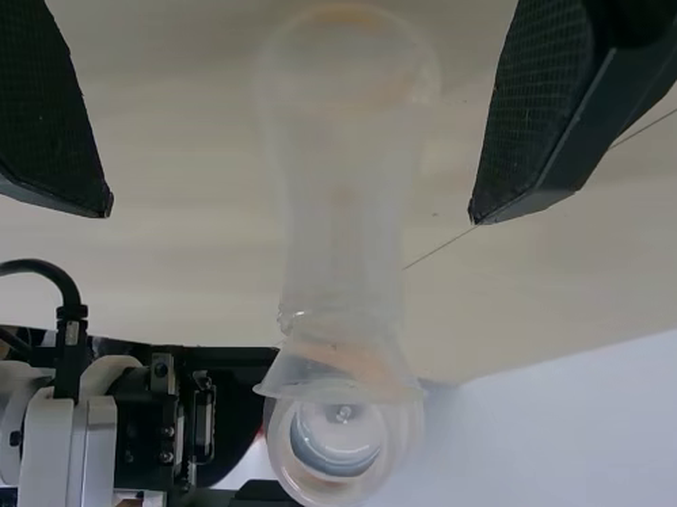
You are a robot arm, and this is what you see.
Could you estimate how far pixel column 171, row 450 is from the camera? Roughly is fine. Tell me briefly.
It's 8 in away.

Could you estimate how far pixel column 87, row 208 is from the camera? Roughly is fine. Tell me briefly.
Close to 4 in.

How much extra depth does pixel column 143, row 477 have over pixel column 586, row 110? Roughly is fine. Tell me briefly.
Depth difference is 6 in.

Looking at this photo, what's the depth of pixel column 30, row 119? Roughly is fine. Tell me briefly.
3 in from the camera.

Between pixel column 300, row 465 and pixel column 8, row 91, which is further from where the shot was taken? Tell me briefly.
Pixel column 300, row 465 is further away.

